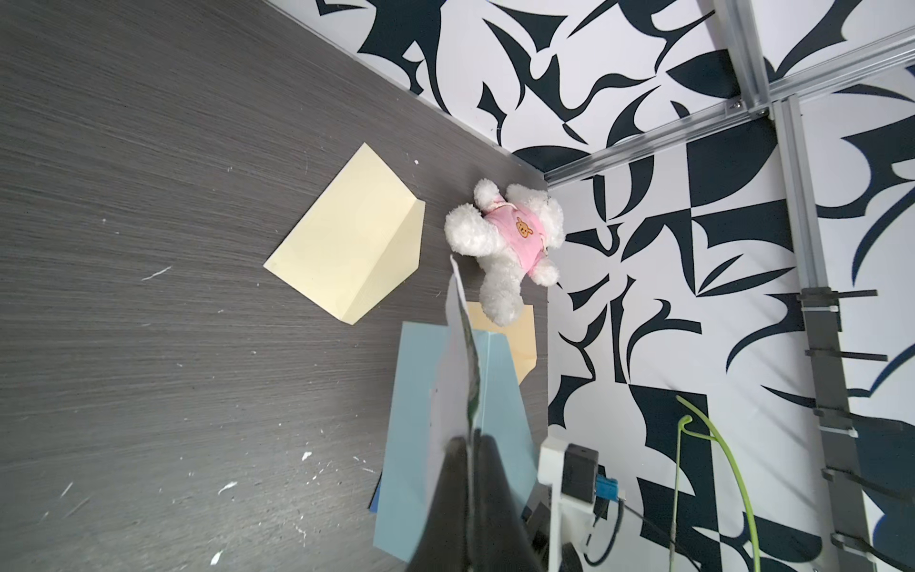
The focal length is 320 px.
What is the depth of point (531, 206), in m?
0.615
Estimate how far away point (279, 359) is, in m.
0.370
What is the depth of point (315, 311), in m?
0.402
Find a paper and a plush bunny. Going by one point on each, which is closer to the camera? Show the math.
Paper: pixel (348, 253), depth: about 43.5 cm
Plush bunny: pixel (510, 235), depth: about 55.9 cm
Compare the depths: 43.5 < 55.9
Closer to the camera: paper
